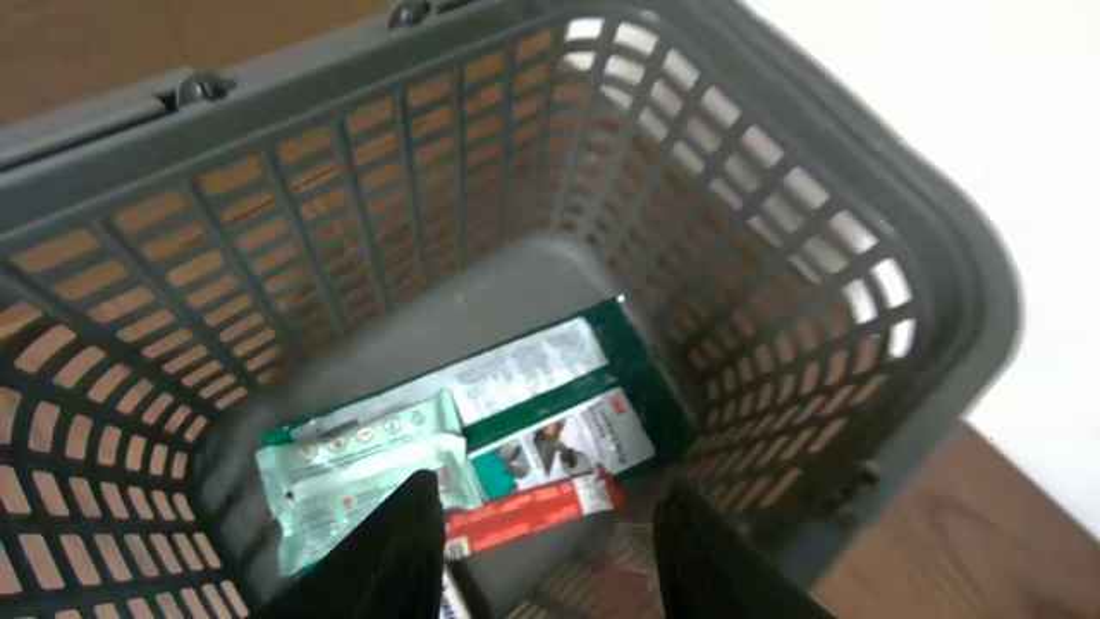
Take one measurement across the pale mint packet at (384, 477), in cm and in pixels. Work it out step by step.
True span: about 12.8 cm
Edges: (272, 512), (464, 453)
Span in pixels = sqrt((464 - 272)^2 + (512 - 453)^2) = 201 px
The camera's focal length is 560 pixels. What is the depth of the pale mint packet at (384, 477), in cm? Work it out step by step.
Depth = focal length * true span / span in pixels = 560 * 12.8 / 201 = 35.7 cm
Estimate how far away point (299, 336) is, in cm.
38.6
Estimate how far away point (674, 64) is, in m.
0.342
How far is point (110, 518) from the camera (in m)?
0.277
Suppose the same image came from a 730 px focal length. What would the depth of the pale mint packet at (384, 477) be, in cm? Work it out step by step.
Depth = focal length * true span / span in pixels = 730 * 12.8 / 201 = 46.5 cm
